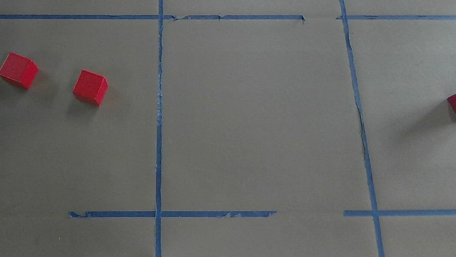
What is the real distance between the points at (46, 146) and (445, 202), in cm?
75.1
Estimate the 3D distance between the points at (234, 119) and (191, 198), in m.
0.173
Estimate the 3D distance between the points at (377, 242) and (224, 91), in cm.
38.3
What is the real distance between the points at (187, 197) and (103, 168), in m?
0.167
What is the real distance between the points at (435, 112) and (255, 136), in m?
0.364
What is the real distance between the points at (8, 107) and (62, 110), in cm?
10.9
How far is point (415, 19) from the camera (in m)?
0.898
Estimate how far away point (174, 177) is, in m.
0.783
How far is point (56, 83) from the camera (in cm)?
84.5
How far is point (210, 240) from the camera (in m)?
0.741
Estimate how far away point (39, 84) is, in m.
0.844
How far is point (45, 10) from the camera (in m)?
0.900
